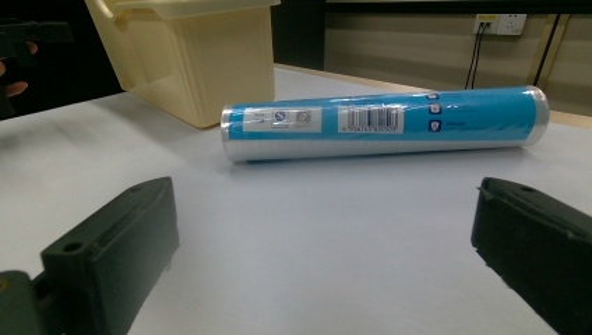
quick q: the spot at pixel (476, 53) farther from cam than the spot at pixel (546, 313)? True or false? True
Please give distance of the spot at pixel (106, 131) from the spot at pixel (339, 205). I need it in centimeters. Tell me briefly. ~35.8 centimetres
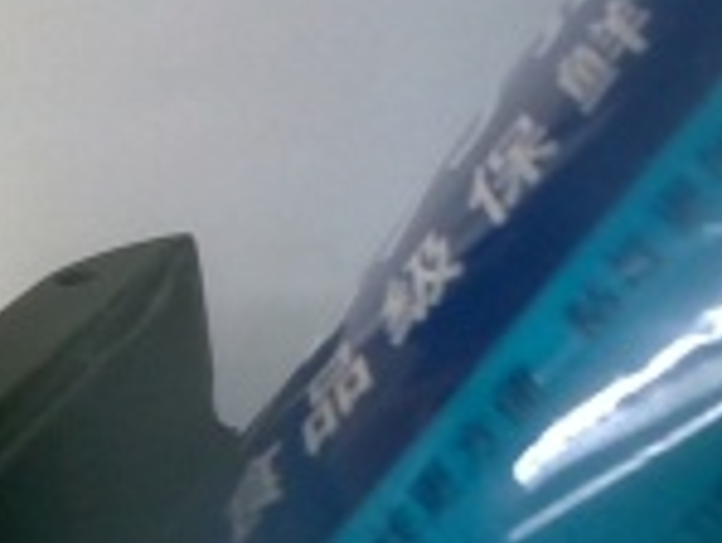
quick q: the spot at pixel (201, 46) farther from cam than the spot at pixel (104, 370)? True or false? True
Please give distance of the spot at pixel (259, 26) from the spot at pixel (201, 46). I need it in centimeters. Tell me briefly. ~0.8 centimetres
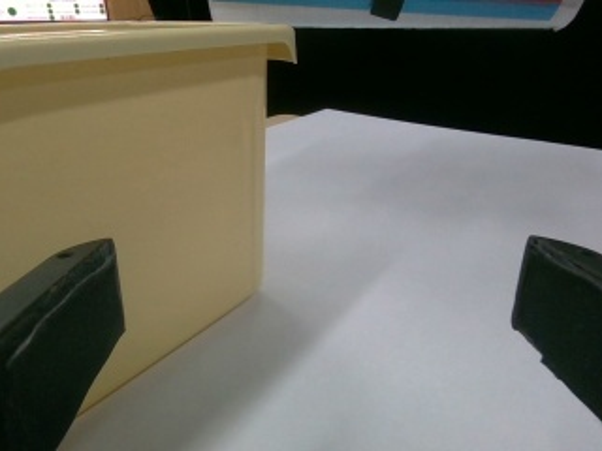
quick q: the spot at pixel (237, 139) farther from cam than the spot at pixel (501, 237)? True or false? False
Please give distance of the spot at pixel (501, 237) from the spot at pixel (379, 277). I need it in centimeters. Tell me briefly. ~12.2 centimetres
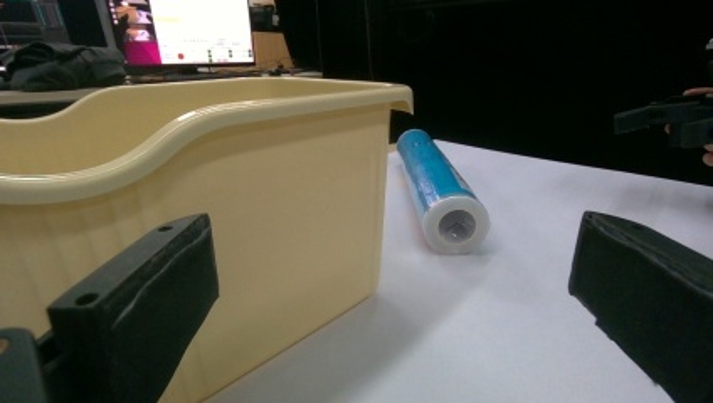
quick q: the spot at pixel (162, 376) farther from cam than the spot at pixel (290, 210)? True or false? False
Please give distance of the spot at pixel (162, 376) from the spot at pixel (375, 220). I need it in centimeters. Tell me briefly. ~19.8 centimetres
